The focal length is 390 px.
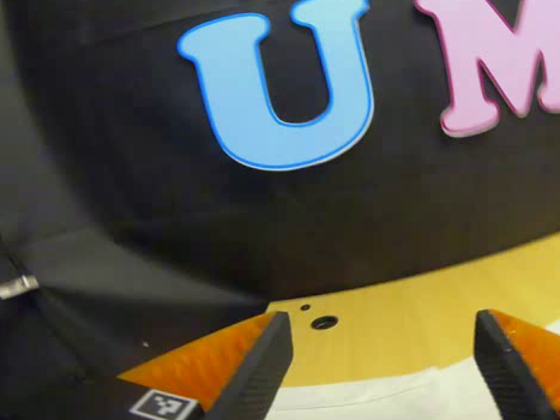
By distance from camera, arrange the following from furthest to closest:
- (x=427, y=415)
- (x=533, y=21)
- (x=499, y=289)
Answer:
(x=499, y=289) → (x=533, y=21) → (x=427, y=415)

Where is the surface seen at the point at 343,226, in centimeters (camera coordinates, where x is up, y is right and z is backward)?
(-3.6, 11.9, -72.2)

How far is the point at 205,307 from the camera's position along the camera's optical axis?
85.4cm

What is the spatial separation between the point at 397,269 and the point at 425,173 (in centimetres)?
24.7

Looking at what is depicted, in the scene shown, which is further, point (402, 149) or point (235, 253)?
point (235, 253)

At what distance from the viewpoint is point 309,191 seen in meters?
0.689

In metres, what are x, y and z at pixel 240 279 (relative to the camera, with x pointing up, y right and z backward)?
(-0.168, -0.089, -0.813)

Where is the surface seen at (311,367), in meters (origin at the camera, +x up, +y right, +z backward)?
(-0.296, 0.034, -0.587)

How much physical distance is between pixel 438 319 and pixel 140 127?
65.0 centimetres

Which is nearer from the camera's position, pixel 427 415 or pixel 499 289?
pixel 427 415

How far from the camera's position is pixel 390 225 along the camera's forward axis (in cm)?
71.1

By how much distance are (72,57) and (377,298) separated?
0.805 meters

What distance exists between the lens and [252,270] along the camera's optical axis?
0.798m

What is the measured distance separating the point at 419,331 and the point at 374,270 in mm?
202

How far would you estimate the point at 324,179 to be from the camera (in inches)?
26.60

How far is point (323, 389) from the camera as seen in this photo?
515 millimetres

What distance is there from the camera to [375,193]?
0.681 meters

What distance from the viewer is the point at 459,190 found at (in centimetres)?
66.1

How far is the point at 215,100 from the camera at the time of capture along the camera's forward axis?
616 millimetres

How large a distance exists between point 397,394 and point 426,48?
612 millimetres

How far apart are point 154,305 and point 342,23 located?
73.2cm

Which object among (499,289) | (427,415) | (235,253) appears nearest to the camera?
(427,415)

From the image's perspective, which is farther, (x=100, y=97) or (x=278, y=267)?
(x=278, y=267)
